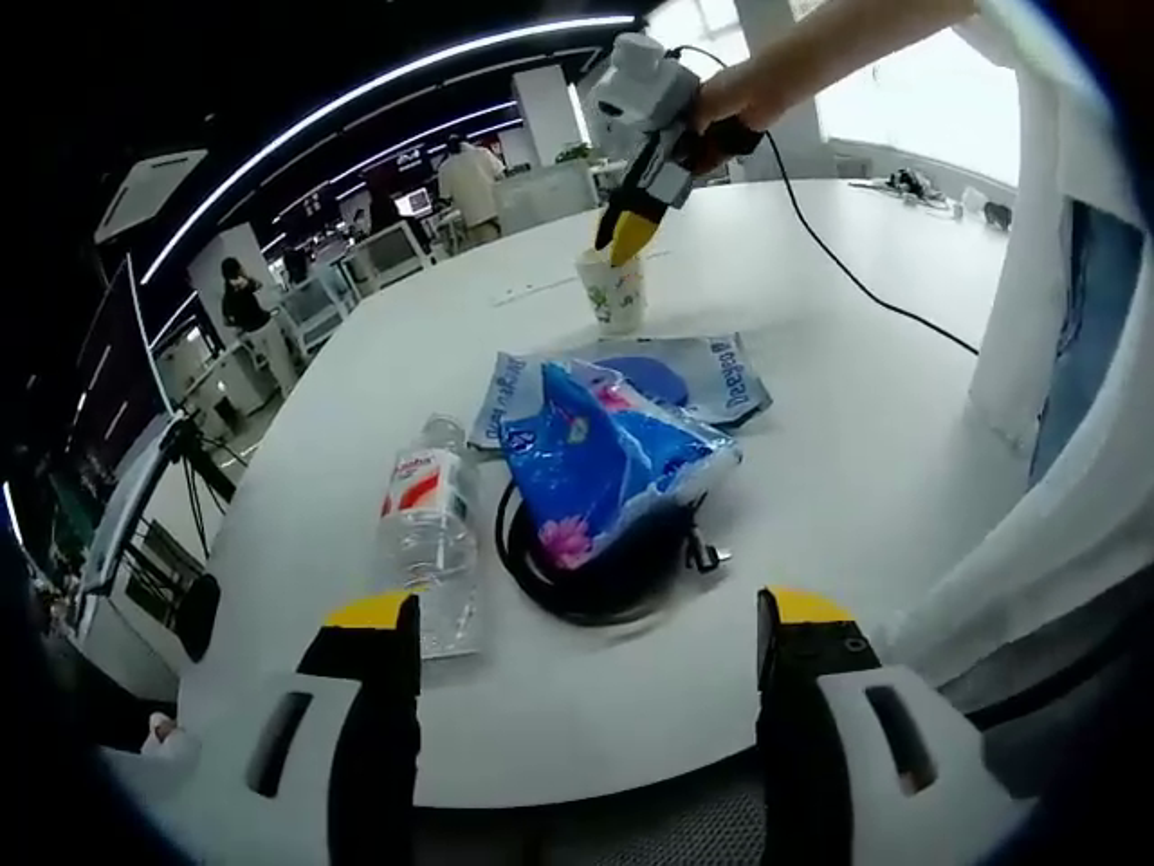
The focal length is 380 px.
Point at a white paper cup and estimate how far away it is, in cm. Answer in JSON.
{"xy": [615, 289], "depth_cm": 34.2}
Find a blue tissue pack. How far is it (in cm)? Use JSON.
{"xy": [606, 455], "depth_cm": 19.7}
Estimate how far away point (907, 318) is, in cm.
28.8
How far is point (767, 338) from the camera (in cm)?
31.5
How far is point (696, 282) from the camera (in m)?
0.43
